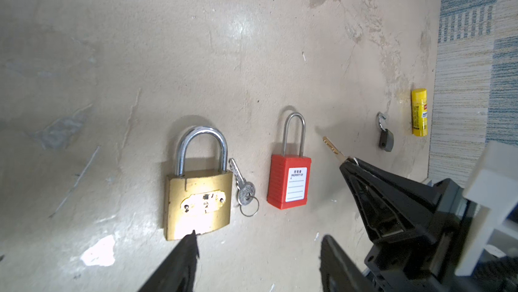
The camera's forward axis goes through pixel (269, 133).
Could you estimate how far the steel shackle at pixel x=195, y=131 is from the gripper's fingertips in each direction? Please give signed x, y, z in cm, where the axes are x right, y up, z backward. Answer: [-4.3, 5.0, -5.0]
With x right, y up, z backward as the camera axes, give the position of the padlock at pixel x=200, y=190 relative to the gripper's fingertips in cm. Answer: [-4.0, 1.2, -4.9]
